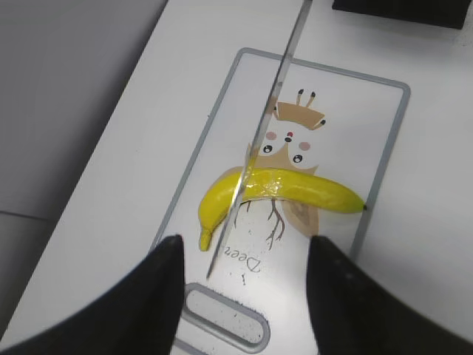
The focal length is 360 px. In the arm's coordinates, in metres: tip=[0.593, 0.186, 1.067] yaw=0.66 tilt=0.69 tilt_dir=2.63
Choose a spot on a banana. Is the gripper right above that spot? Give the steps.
Banana: at (281, 184)
Spot straight below the gripper: (322, 269)
Error right in the picture ≈ -0.034 m
Error up in the picture ≈ 0.085 m
Picture right, in the arm's axes = (cos(yaw), sin(yaw)) = (cos(0.66), sin(0.66)) = (0.790, 0.613)
Picture up, in the arm's axes = (-sin(yaw), cos(yaw)) = (-0.613, 0.790)
Move = error right × picture right + error up × picture up = -0.034 × (0.790, 0.613) + 0.085 × (-0.613, 0.790) = (-0.079, 0.046) m
New position = tip + move = (0.593, 0.186) + (-0.079, 0.046) = (0.514, 0.232) m
Distance to move = √((-0.079)² + 0.046²) = 0.091 m
Lined up (within 0.02 m)? 0.091 ≥ 0.02, so no
